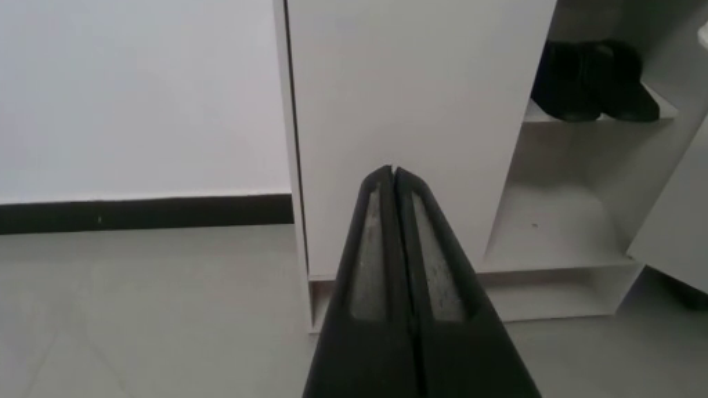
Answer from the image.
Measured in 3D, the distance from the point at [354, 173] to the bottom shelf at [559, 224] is 14.9 inches.
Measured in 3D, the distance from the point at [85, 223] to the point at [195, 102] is 12.9 inches.
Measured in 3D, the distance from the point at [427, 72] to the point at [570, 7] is 14.7 inches.
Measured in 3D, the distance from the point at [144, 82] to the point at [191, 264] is 12.1 inches.
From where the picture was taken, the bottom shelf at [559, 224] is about 26.7 inches away.
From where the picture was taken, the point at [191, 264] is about 30.4 inches away.
